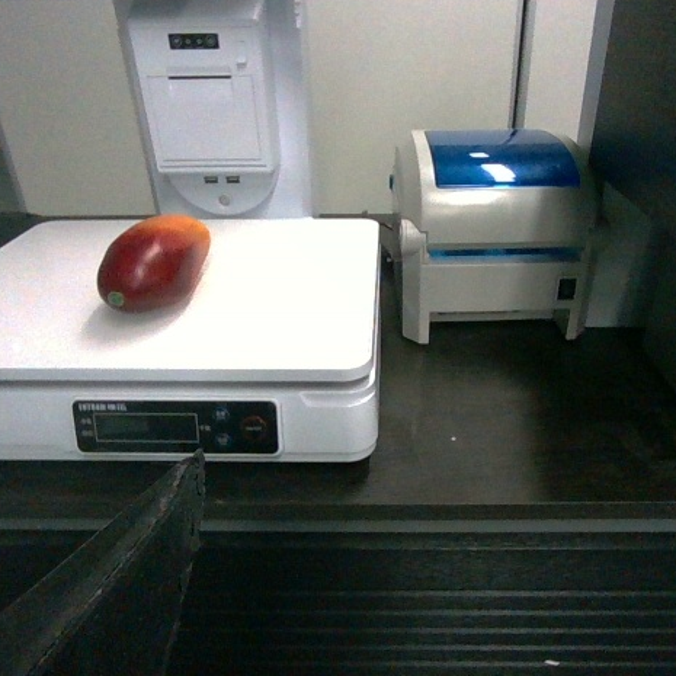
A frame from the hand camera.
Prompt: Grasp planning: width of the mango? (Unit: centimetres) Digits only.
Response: 6.9

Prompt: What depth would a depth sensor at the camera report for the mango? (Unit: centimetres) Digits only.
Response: 39.3

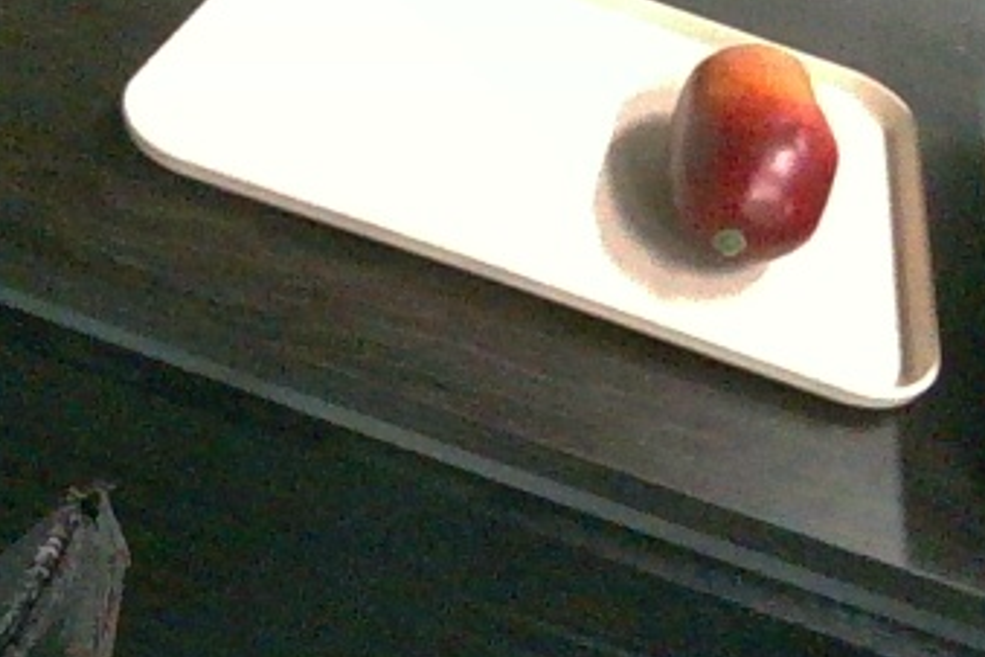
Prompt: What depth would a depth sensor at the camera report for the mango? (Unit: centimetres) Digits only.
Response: 40.5

